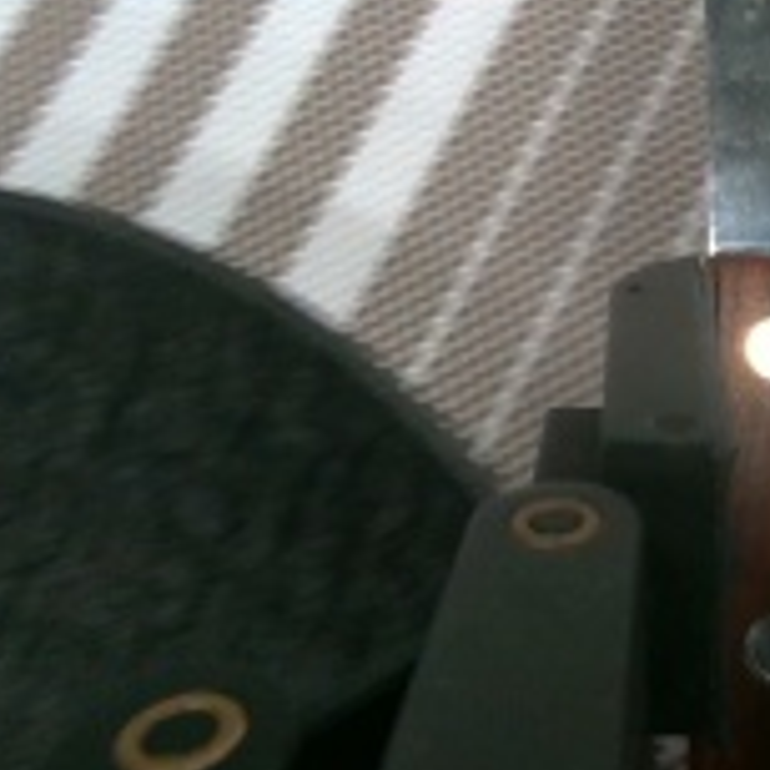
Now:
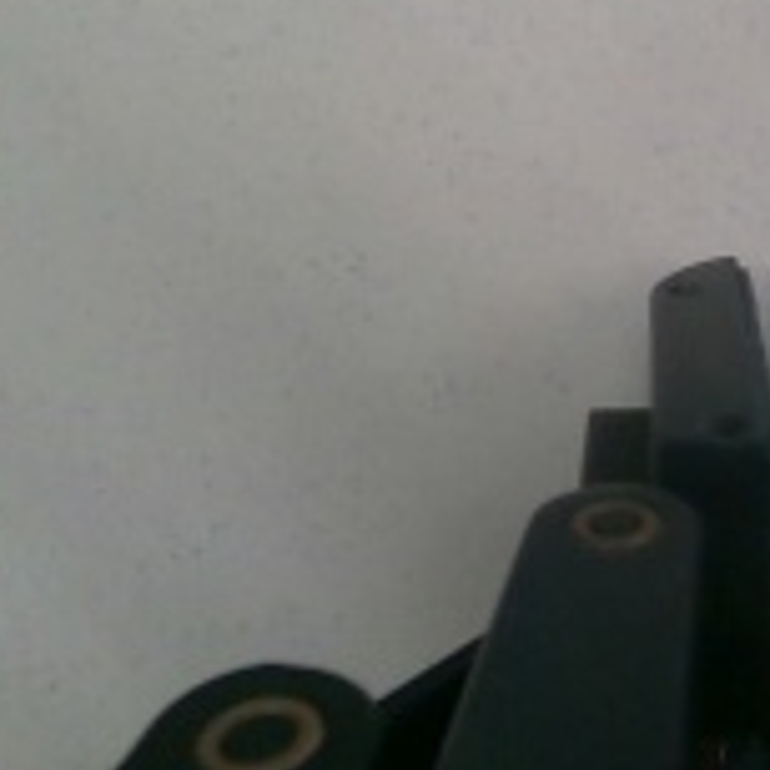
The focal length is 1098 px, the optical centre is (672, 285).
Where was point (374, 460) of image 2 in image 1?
out of view
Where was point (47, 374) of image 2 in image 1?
out of view
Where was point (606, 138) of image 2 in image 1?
out of view
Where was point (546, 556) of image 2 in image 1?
on the gripper
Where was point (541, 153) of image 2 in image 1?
out of view
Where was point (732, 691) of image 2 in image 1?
on the gripper
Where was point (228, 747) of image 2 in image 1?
on the gripper
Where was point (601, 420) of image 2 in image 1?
on the gripper
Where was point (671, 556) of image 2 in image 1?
on the gripper
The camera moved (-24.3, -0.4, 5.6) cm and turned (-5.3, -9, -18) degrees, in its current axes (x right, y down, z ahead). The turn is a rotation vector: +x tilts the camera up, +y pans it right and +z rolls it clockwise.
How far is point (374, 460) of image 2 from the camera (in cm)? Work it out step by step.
Match in image 1: out of view, so can't triangulate
Depth: about 11.7 cm
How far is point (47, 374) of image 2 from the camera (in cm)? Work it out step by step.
Match in image 1: out of view, so can't triangulate
Depth: about 12.3 cm
